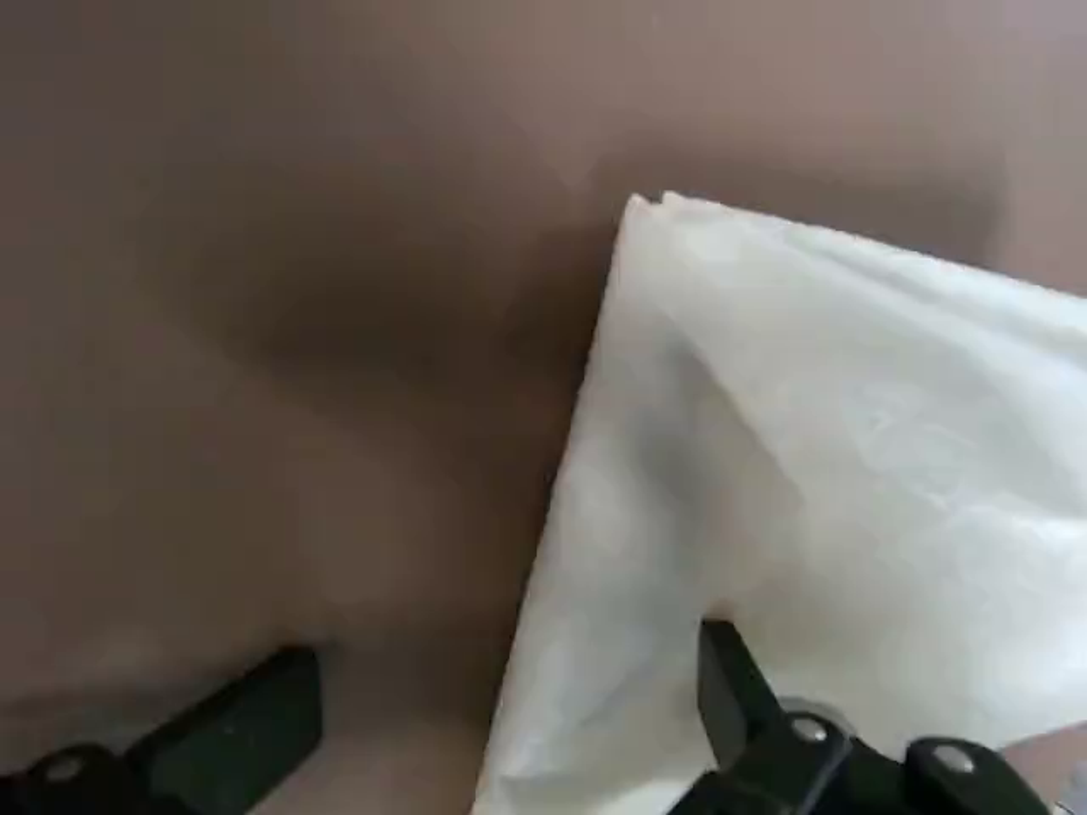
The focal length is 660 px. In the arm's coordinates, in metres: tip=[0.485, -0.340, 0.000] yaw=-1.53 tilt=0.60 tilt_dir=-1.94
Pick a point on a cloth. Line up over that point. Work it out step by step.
Cloth: pixel (827, 449)
Going straight down, the gripper lands at: (511, 630)
Offset right in the picture: about 0.072 m
Offset up in the picture: about 0.039 m
Picture right, in the arm's axes = (cos(yaw), sin(yaw)) = (cos(-1.53), sin(-1.53)) = (0.041, -0.999)
Picture up, in the arm's axes = (-sin(yaw), cos(yaw)) = (0.999, 0.041)
Move = offset right * picture right + offset up * picture up = 0.072 * (0.041, -0.999) + 0.039 * (0.999, 0.041) = (0.042, -0.070) m
Goal = tip + move = (0.485, -0.340) + (0.042, -0.070) = (0.527, -0.410) m
Distance to move = sqrt(0.042^2 + (-0.070)^2) = 0.082 m
Lined up before the move (within 0.02 m)? 0.082 >= 0.02, so no
